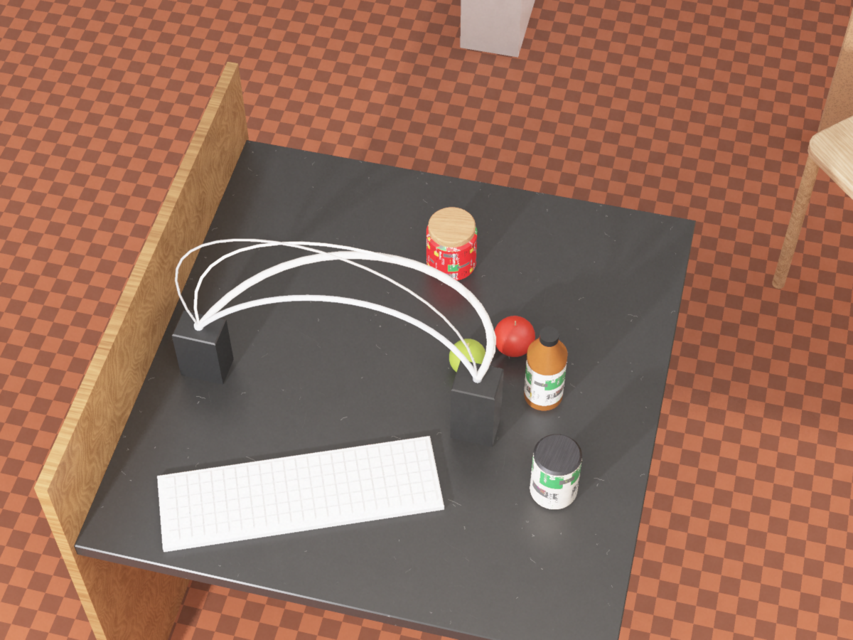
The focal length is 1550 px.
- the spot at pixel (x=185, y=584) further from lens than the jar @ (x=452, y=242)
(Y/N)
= Y
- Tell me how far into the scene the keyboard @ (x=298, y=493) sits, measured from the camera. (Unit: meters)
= 2.41
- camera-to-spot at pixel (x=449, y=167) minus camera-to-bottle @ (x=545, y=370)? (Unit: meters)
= 1.29
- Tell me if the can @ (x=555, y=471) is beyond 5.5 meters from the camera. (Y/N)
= N
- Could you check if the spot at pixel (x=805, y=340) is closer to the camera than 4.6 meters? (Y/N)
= Y
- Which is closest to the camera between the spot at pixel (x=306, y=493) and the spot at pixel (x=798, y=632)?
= spot at pixel (x=306, y=493)
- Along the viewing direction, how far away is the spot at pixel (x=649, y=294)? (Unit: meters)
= 2.66
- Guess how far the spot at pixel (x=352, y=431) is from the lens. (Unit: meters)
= 2.50
